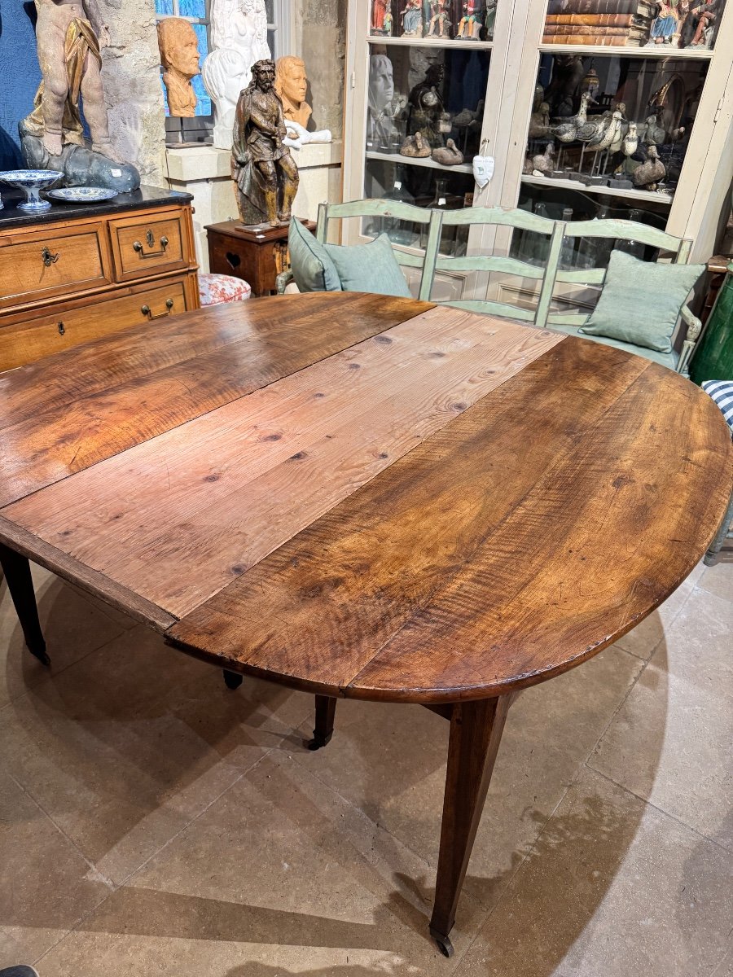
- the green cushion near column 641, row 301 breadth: 0.42m.
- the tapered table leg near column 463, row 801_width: 0.08m.
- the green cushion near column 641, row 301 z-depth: 3.17m.
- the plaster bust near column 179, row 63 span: 0.44m.
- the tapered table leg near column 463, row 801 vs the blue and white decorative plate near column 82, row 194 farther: The blue and white decorative plate.
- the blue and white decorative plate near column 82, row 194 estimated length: 0.25m.
